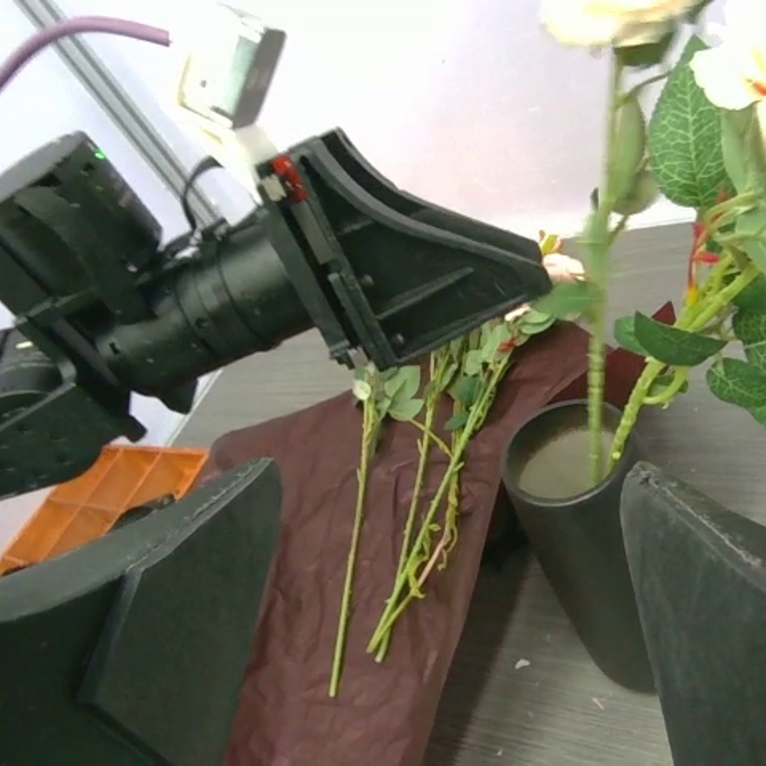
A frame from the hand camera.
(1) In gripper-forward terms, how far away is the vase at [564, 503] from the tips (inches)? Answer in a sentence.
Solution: In the pointing direction, the distance still to close between the jaws and the vase at [564, 503] is 3.5 in.
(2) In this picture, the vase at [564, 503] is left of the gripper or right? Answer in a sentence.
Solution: In this image, the vase at [564, 503] sits on the gripper's right.
